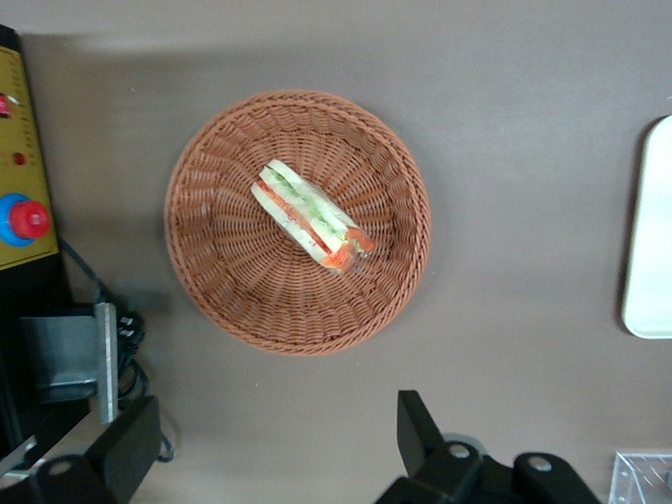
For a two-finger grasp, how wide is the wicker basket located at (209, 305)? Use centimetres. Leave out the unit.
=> 29.1
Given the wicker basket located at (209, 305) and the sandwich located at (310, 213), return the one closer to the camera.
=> sandwich
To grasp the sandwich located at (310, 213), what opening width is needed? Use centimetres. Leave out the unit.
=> 5.1
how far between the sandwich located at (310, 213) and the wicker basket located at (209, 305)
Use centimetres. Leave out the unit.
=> 17.7
